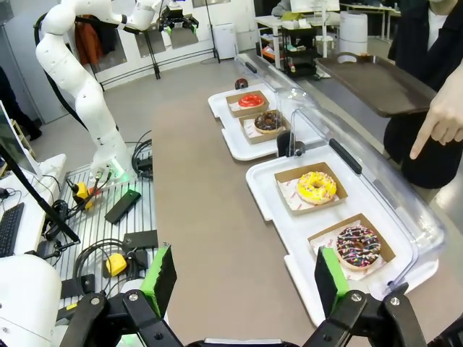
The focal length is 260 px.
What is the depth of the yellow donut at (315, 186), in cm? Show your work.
Physical size ≈ 9.5 cm
Edges: (296, 187), (336, 187)
Size in pixels = 336 − 296 = 40 px
Depth = focal length × physical size ÷ size in pixels = 260 × 9.5 ÷ 40 = 61.8 cm
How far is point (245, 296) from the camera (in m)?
0.476
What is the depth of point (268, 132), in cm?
81.1
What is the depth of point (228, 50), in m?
3.941
